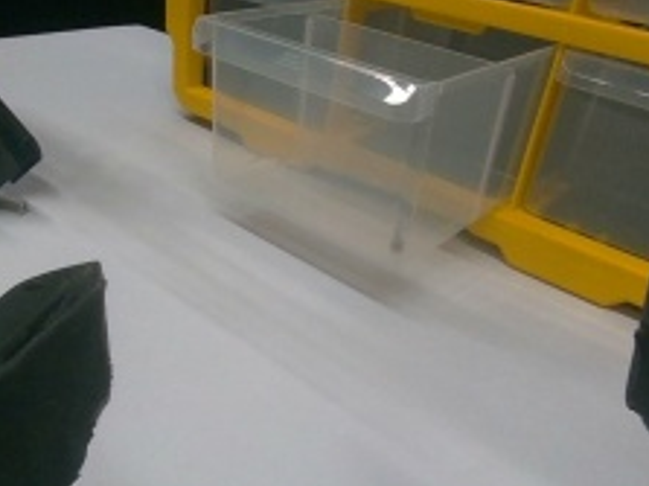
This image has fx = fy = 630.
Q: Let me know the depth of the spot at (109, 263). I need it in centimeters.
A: 29 cm from the camera.
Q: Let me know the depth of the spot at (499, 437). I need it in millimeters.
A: Close to 220 mm.
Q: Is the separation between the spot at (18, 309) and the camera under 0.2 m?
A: yes
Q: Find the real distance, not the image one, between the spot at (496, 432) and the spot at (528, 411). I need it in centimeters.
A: Looks like 2 cm.
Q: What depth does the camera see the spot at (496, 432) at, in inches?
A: Roughly 9 in.
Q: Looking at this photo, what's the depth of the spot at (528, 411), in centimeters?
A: That's 23 cm.
